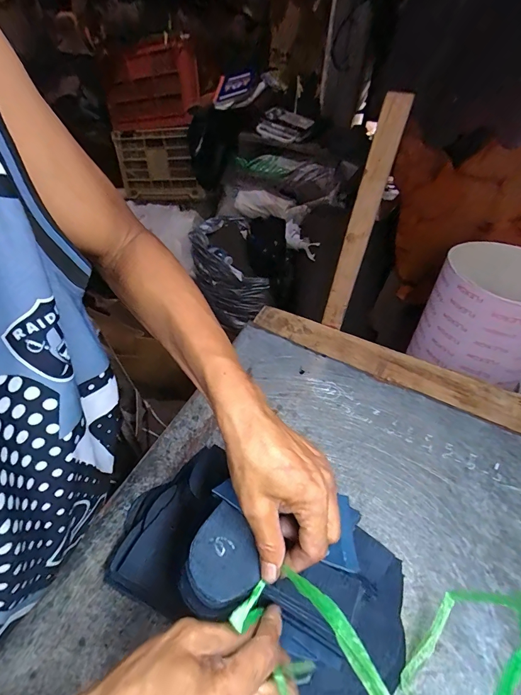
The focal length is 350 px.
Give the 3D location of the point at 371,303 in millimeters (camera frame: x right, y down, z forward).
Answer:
(487, -194, 1548)

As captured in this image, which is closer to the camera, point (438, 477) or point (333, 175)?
point (438, 477)

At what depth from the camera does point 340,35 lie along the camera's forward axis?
1371mm

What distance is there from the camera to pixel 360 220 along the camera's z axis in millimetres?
576

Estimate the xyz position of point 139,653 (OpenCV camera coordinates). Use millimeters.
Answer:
(-77, 194, 224)

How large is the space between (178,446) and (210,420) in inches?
2.39

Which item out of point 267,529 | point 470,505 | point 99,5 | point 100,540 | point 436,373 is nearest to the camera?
point 267,529

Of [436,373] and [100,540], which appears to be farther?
[436,373]

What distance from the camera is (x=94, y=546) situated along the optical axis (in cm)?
39.4

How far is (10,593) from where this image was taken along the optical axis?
0.873ft

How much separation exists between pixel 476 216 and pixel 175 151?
1275 millimetres

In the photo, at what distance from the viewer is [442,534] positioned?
0.447 m

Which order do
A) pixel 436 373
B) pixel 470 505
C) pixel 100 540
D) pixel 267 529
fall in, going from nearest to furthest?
pixel 267 529
pixel 100 540
pixel 470 505
pixel 436 373

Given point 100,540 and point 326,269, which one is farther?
point 326,269

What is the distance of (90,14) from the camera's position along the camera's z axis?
1403 mm

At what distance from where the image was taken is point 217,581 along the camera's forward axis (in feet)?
0.858

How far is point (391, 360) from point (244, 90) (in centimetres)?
135.0

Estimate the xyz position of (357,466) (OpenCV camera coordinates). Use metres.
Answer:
(0.139, 0.169, 0.504)

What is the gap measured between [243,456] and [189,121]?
1.658m

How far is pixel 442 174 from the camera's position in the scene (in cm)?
102.4

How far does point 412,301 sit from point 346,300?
32.45 inches

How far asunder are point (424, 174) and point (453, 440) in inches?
34.62

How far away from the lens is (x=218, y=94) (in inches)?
58.42
